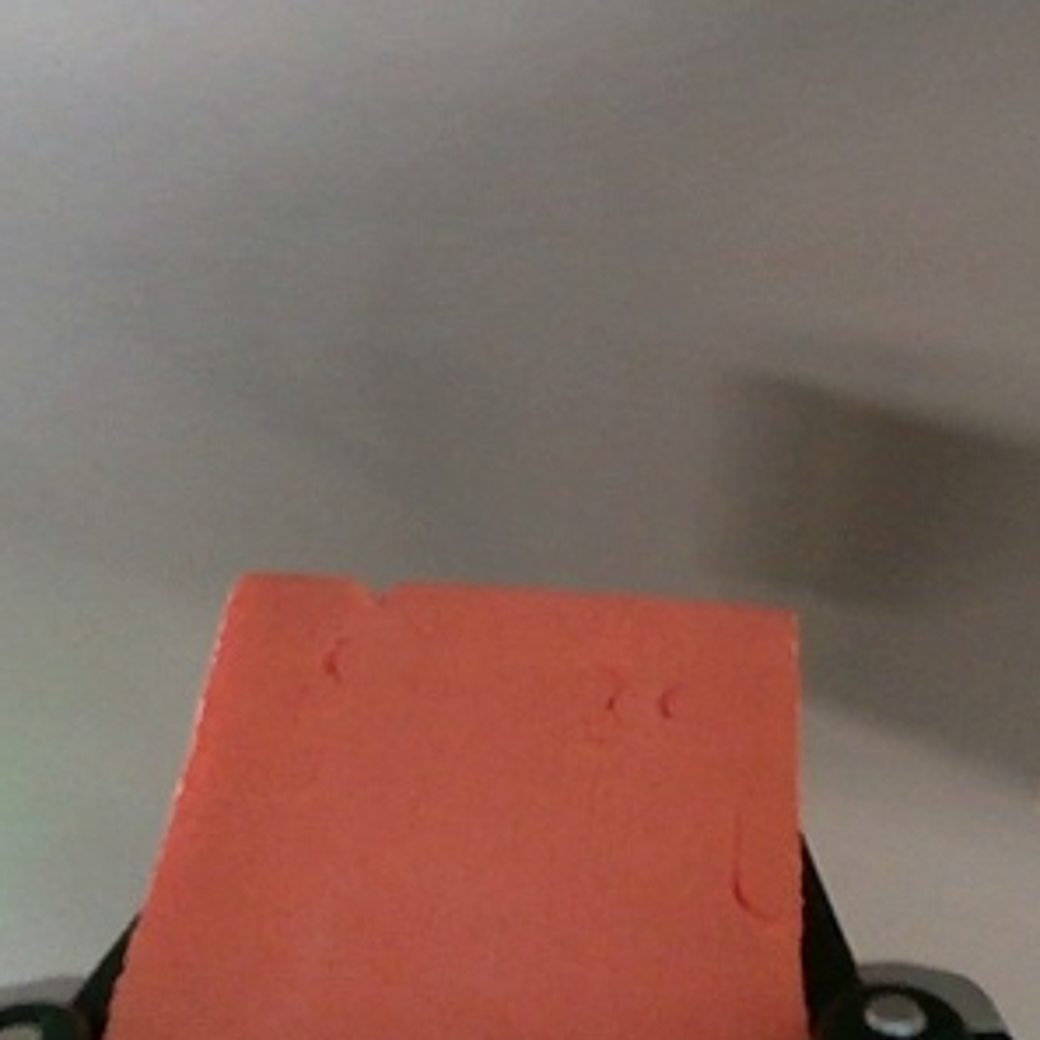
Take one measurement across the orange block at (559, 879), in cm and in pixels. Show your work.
Real span ≈ 5.8 cm
Opposite edges: (163, 847), (801, 899)
Apparent span = √((801 - 163)² + (899 - 847)²) = 640 px
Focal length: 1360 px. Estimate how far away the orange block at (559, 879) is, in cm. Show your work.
Depth = focal length × real span / apparent span = 1360 × 5.8 / 640 = 12.3 cm
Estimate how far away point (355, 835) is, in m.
0.12
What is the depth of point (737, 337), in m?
0.18
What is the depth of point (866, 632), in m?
0.20
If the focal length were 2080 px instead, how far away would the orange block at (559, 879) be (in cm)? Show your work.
Depth = focal length × real span / apparent span = 2080 × 5.8 / 640 = 18.9 cm
